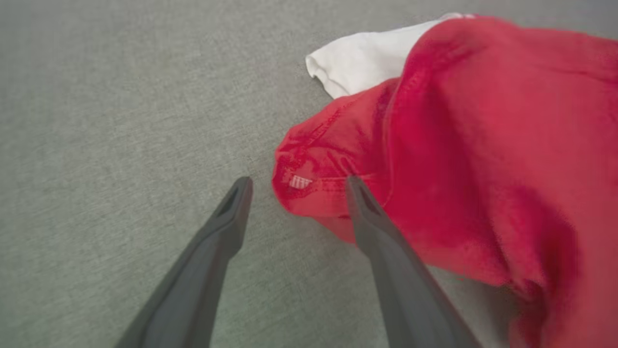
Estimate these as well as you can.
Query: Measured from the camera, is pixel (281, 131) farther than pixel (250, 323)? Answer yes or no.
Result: Yes.
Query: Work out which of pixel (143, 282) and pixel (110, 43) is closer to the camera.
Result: Pixel (143, 282).
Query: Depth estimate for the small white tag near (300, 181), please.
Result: Around 4.9 inches.
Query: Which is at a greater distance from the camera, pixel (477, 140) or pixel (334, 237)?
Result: Pixel (334, 237).
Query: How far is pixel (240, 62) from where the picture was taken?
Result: Around 6.5 inches.
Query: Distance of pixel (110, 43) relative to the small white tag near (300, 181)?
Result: Around 6.8 inches.
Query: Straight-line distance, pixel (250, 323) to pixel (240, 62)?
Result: Around 6.3 inches.
